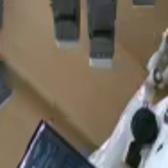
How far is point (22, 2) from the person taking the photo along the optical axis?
2.83 metres

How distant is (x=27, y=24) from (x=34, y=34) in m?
0.13

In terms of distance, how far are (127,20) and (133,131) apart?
232.6 cm

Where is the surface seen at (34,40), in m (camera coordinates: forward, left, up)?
(2.748, 0.549, 0.368)

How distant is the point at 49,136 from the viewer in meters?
0.96

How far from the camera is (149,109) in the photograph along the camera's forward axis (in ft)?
3.15

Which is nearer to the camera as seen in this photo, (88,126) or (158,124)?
(158,124)

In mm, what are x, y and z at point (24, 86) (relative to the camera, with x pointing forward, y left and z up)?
(2729, 666, -23)

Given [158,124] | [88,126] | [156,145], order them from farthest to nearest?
[88,126]
[158,124]
[156,145]

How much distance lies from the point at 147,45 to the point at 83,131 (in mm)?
1218

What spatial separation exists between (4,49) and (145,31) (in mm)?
1738

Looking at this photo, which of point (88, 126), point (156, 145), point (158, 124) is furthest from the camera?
point (88, 126)

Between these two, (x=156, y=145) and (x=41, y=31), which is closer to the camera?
(x=156, y=145)

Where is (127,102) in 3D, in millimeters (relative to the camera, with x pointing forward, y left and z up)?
(2709, -484, -157)

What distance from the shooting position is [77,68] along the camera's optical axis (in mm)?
2730

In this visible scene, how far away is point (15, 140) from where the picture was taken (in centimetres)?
260.4

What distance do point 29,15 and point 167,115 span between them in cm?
229.5

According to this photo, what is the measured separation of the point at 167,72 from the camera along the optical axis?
2.52 metres

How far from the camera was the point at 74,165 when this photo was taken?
3.057 ft

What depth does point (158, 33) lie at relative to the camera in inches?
124.47

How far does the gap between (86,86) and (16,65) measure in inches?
30.67

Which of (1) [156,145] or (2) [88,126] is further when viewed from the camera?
(2) [88,126]

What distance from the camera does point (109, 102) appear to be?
2.69m
